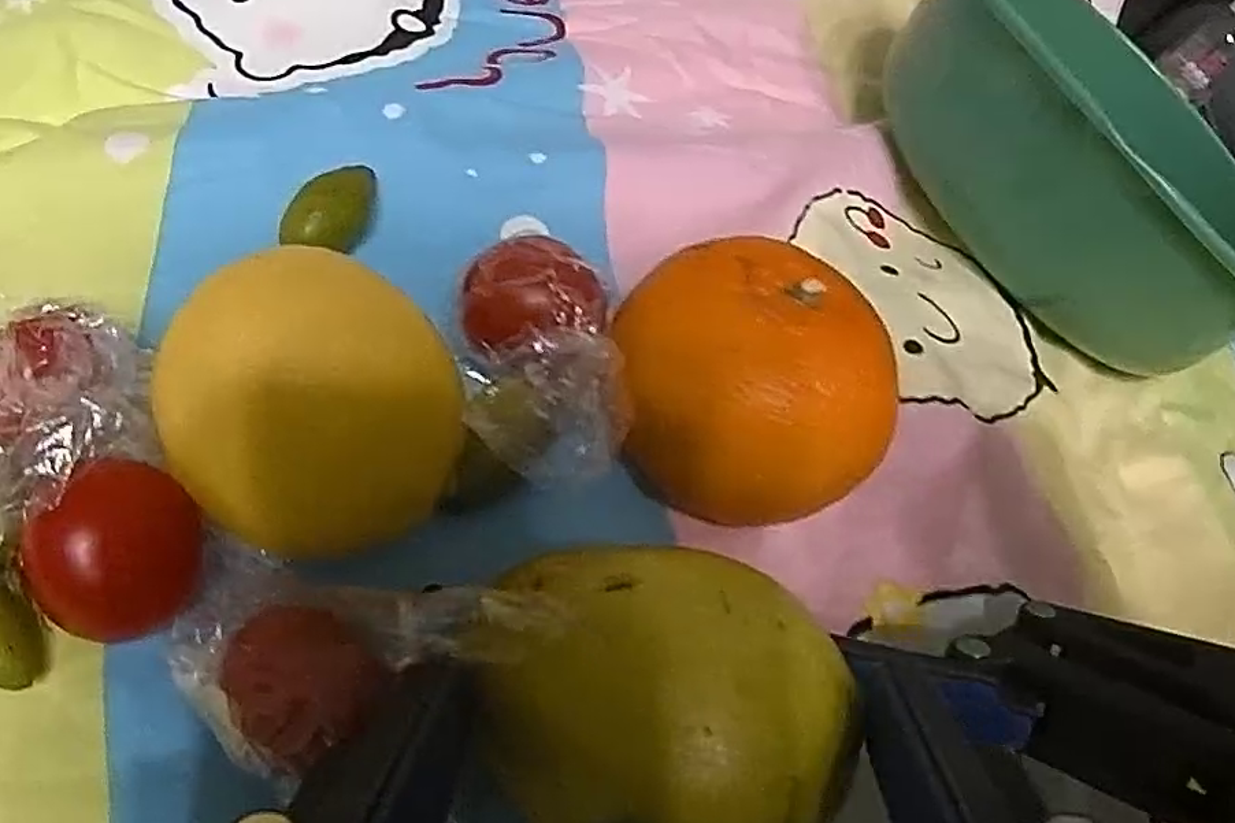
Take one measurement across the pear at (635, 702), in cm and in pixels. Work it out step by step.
True span ≈ 5.4 cm
Edges: (485, 702), (853, 702)
Apparent span = 853 − 485 = 368 px
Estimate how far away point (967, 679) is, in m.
0.14
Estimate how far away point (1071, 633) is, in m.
0.16
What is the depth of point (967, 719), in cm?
14.3
